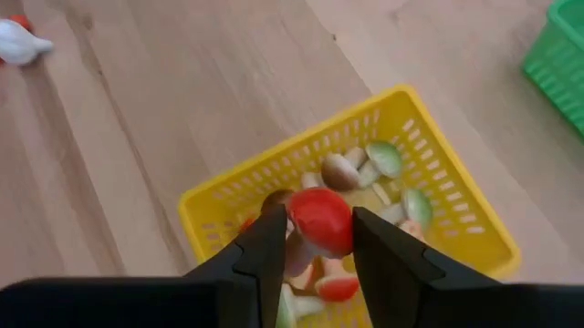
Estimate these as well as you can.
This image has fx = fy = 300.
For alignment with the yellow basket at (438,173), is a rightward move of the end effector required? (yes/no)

yes

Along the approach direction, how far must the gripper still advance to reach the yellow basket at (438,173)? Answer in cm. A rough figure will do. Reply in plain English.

The fingertips would draw level with the yellow basket at (438,173) after a forward move of 7 centimetres.

